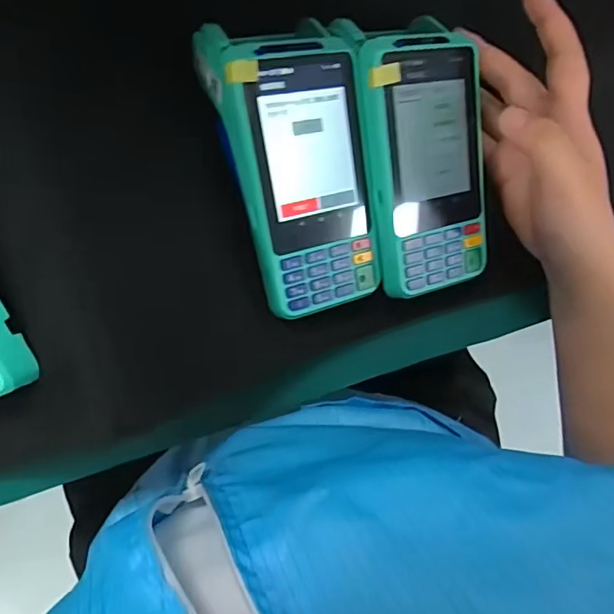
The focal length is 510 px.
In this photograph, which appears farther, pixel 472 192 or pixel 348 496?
pixel 472 192

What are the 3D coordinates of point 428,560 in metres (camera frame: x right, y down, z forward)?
(0.045, 0.093, 0.186)

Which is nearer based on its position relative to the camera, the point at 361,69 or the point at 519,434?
the point at 361,69

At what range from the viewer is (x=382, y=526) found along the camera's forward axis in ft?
0.656

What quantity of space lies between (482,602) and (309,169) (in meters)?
0.220

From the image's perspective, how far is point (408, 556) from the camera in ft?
0.620

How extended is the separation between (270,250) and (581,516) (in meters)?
0.191

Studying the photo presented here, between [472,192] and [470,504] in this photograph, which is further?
[472,192]

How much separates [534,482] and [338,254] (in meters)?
0.164

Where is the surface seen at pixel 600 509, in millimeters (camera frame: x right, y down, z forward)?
(105, 72, 180)

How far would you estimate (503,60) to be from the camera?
0.312 metres

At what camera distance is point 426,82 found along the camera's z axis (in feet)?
0.963

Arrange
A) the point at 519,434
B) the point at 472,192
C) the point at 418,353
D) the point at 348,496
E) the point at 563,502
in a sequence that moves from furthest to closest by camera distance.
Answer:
the point at 519,434, the point at 418,353, the point at 472,192, the point at 348,496, the point at 563,502

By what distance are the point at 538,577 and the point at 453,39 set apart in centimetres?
27.6

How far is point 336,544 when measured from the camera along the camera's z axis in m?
0.198

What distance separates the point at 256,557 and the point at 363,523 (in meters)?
0.044

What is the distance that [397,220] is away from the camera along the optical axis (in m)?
0.305

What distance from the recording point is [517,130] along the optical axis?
267 millimetres

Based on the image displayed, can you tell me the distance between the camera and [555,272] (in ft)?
1.055

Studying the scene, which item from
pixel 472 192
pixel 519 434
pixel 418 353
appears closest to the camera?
pixel 472 192

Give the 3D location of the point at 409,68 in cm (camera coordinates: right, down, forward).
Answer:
(5.7, -13.4, 28.5)

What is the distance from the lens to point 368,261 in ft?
1.030

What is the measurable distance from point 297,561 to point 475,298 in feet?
0.745
